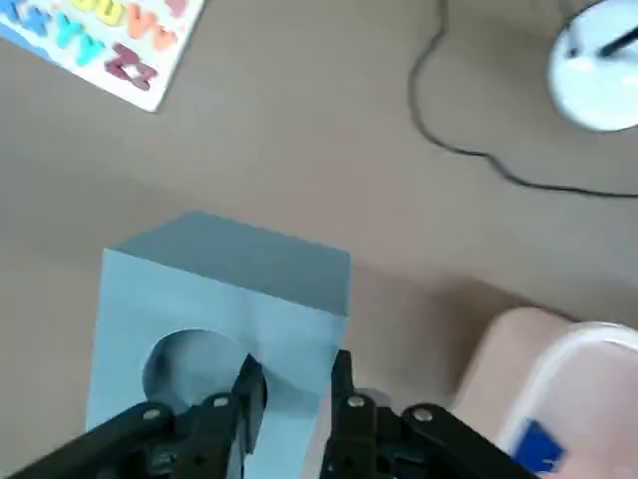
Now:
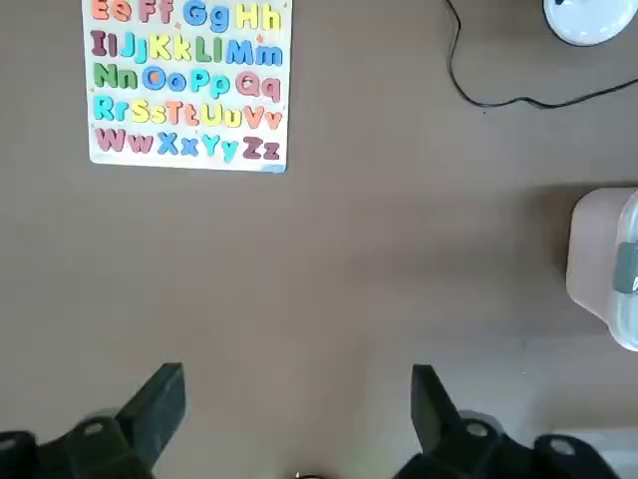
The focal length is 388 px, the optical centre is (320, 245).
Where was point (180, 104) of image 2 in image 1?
out of view
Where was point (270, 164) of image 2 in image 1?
[137, 93]
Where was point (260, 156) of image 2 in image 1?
[127, 77]
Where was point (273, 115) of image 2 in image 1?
[164, 32]
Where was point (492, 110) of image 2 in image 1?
[446, 154]
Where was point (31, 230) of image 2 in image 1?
out of view
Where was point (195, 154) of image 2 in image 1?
[42, 35]
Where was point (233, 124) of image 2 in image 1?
[107, 19]
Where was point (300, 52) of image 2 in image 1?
out of view
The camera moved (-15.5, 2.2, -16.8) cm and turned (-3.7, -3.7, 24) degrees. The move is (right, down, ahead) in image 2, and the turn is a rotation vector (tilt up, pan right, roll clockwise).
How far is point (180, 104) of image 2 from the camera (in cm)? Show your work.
Same point in image 1: out of view, so can't triangulate
Estimated depth ≈ 57.8 cm
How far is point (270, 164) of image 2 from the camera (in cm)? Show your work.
Same point in image 1: (137, 93)
Lens distortion: small
Without the rotation = (137, 93) rotated by (3.7, 3.7, -24) degrees = (113, 152)
Shift in x = 113 − 270 = -157 px
Pixels from centre = 113 − 320 = -207 px
Depth = (focal length × move right − pixels from centre × move ahead) / shift = (388 × (-15.5) − (-207) × (-16.8)) / (-157) = (-6014 − 3477.6) / (-157) = -9491.6 / (-157) = 60.5 cm
